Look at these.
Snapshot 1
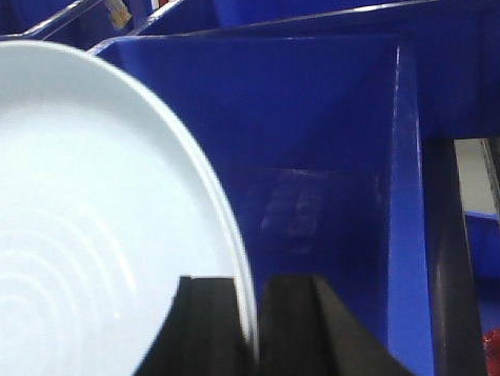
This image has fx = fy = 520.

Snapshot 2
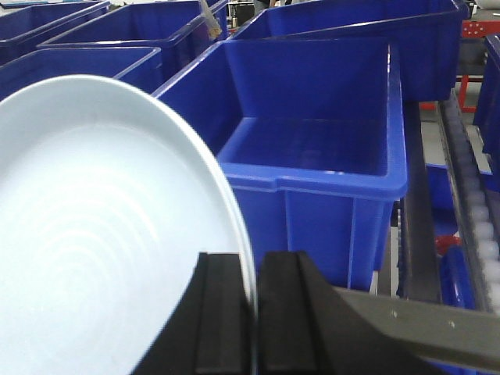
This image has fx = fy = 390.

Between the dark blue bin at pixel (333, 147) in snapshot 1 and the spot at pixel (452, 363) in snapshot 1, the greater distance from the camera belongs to the dark blue bin at pixel (333, 147) in snapshot 1.
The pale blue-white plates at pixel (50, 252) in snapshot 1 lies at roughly 16.5 centimeters from the camera.
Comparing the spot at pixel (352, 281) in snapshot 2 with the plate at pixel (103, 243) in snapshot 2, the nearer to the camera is the plate at pixel (103, 243) in snapshot 2.
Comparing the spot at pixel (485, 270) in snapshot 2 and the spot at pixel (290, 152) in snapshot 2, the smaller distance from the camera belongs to the spot at pixel (485, 270) in snapshot 2.
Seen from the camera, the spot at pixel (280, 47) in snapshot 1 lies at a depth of 55.9 centimeters.
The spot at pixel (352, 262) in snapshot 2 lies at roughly 39.7 centimeters from the camera.
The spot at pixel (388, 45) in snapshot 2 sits 65.6 centimeters from the camera.
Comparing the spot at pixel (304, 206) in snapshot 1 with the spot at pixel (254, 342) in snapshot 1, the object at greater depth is the spot at pixel (304, 206) in snapshot 1.
